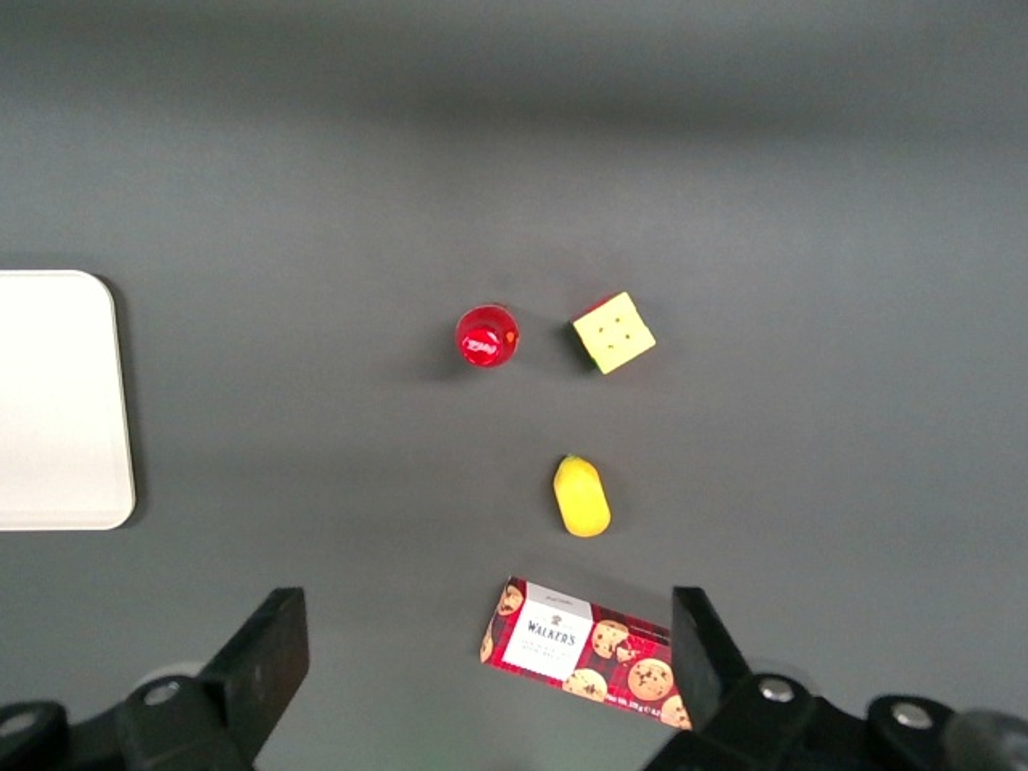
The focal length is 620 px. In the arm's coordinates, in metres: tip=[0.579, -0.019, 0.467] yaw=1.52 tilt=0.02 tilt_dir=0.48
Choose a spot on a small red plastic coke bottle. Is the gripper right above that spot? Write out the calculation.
Small red plastic coke bottle: at (487, 330)
Spot straight below the gripper: (509, 370)
Gap right in the picture: about -0.013 m
Gap up in the picture: about 0.050 m
Picture right, in the arm's axes = (cos(yaw), sin(yaw)) = (cos(1.52), sin(1.52)) = (0.051, 0.999)
Picture up, in the arm's axes = (-sin(yaw), cos(yaw)) = (-0.999, 0.051)
Move = gap right * picture right + gap up * picture up = -0.013 * (0.051, 0.999) + 0.050 * (-0.999, 0.051) = (-0.051, -0.010) m
Goal = tip + move = (0.579, -0.019) + (-0.051, -0.010) = (0.528, -0.029) m
Distance to move = sqrt((-0.051)^2 + (-0.010)^2) = 0.052 m
Lined up (within 0.02 m)? 0.052 >= 0.02, so no
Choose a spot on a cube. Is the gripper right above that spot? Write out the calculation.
Cube: at (612, 330)
Spot straight below the gripper: (509, 370)
Gap right in the picture: about 0.096 m
Gap up in the picture: about 0.042 m
Picture right, in the arm's axes = (cos(yaw), sin(yaw)) = (cos(1.52), sin(1.52)) = (0.051, 0.999)
Picture up, in the arm's axes = (-sin(yaw), cos(yaw)) = (-0.999, 0.051)
Move = gap right * picture right + gap up * picture up = 0.096 * (0.051, 0.999) + 0.042 * (-0.999, 0.051) = (-0.037, 0.098) m
Goal = tip + move = (0.579, -0.019) + (-0.037, 0.098) = (0.542, 0.079) m
Distance to move = sqrt((-0.037)^2 + 0.098^2) = 0.105 m
Lined up (within 0.02 m)? 0.105 >= 0.02, so no
